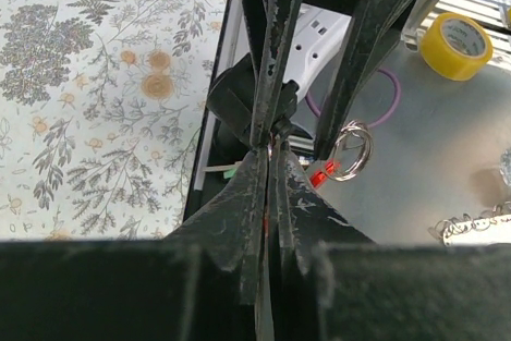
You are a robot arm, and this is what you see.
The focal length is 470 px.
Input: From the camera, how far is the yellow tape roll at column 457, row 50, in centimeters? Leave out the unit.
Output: 72.0
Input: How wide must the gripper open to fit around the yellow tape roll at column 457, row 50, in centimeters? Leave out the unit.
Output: 10.2
